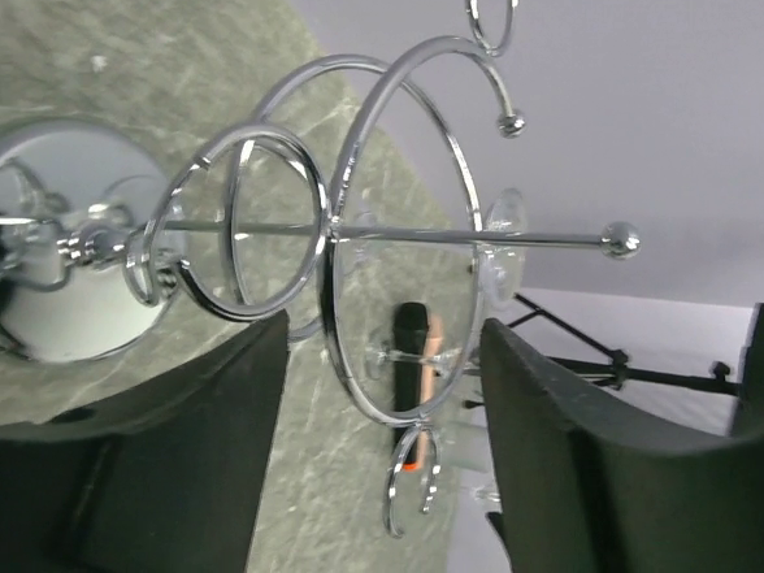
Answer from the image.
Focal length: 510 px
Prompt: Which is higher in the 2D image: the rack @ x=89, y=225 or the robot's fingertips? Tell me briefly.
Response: The rack @ x=89, y=225 is higher in the 2D image.

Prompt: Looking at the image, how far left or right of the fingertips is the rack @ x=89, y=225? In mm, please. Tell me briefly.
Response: Roughly 192 millimeters left for the rack @ x=89, y=225.

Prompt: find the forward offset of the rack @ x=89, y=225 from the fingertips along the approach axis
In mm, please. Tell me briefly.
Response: Around 134 millimeters forward.

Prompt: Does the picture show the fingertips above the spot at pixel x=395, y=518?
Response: Yes.

